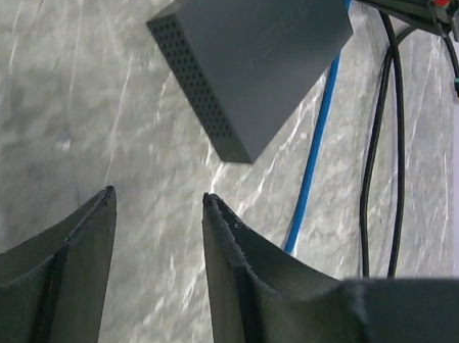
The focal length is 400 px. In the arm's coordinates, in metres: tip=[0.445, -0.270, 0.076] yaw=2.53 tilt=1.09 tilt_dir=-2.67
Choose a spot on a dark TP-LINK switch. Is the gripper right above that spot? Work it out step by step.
Dark TP-LINK switch: at (247, 42)
Spot straight below the gripper: (81, 189)
Gap right in the picture ≈ 0.088 m
Gap up in the picture ≈ 0.084 m
Picture right, in the arm's axes = (cos(yaw), sin(yaw)) = (cos(2.53), sin(2.53)) = (-0.819, 0.574)
Picture up, in the arm's axes = (-sin(yaw), cos(yaw)) = (-0.574, -0.819)
Move = gap right · picture right + gap up · picture up = 0.088 · (-0.819, 0.574) + 0.084 · (-0.574, -0.819) = (-0.120, -0.018) m
Goal = tip + move = (0.445, -0.270) + (-0.120, -0.018) = (0.325, -0.288) m
Distance to move = √((-0.120)² + (-0.018)²) = 0.121 m
Lined up (within 0.02 m)? 0.121 ≥ 0.02, so no
